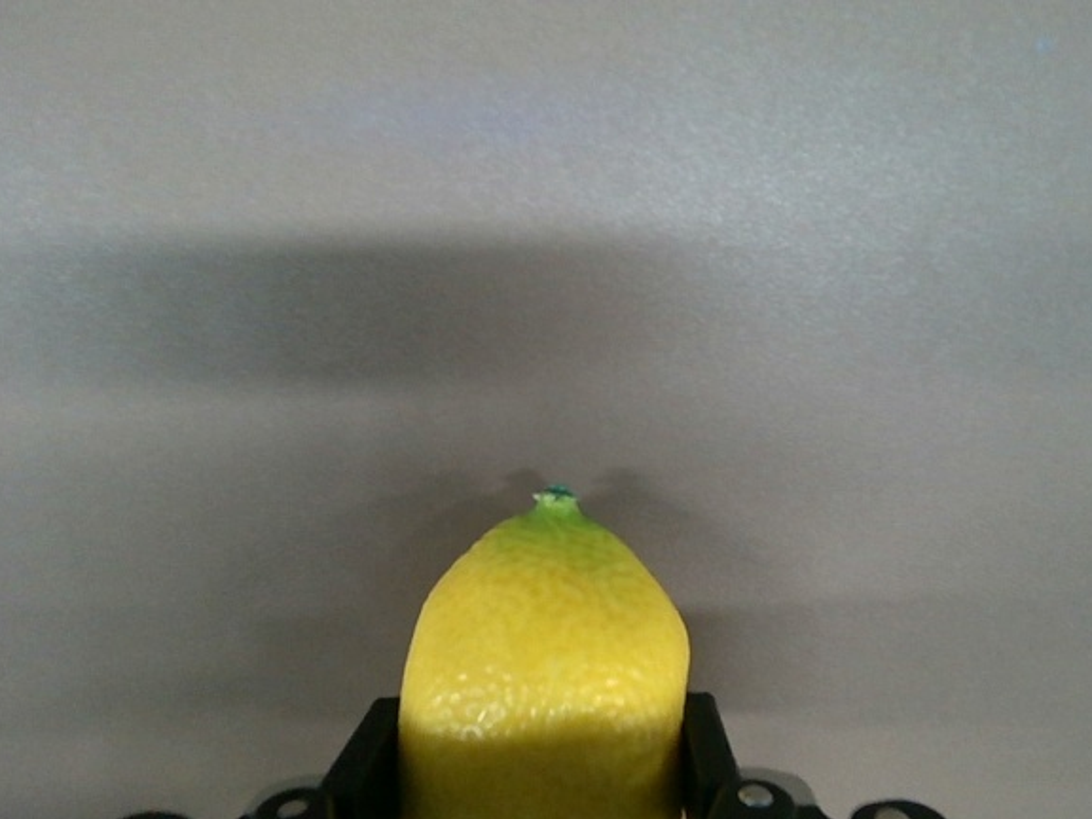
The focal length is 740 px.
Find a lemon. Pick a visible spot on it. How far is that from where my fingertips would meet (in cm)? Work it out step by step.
Where the fingertips would meet: pixel (544, 725), depth ~ 16.4 cm
Lemon: pixel (546, 662), depth ~ 12.7 cm
Forward = object depth - fingertip depth = 12.7 - 16.4 = -3.7 cm
Right of the fingertips ~ 0.3 cm
Down from the fingertips ~ -2.4 cm
Straight-line distance = sqrt(forward**2 + right**2 + down**2) = sqrt((-3.7)**2 + 0.3**2 + (-2.4)**2) = 4.4 cm
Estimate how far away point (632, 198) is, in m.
0.151
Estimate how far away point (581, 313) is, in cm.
15.8
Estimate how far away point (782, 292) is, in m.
0.156
